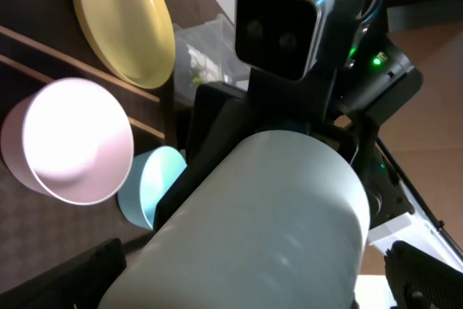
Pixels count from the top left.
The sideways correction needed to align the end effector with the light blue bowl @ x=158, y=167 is fifteen centimetres to the left.
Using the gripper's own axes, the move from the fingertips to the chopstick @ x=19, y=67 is twenty-two centimetres to the left, three centimetres up and nineteen centimetres forward.
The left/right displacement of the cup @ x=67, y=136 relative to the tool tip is twenty centimetres to the left.
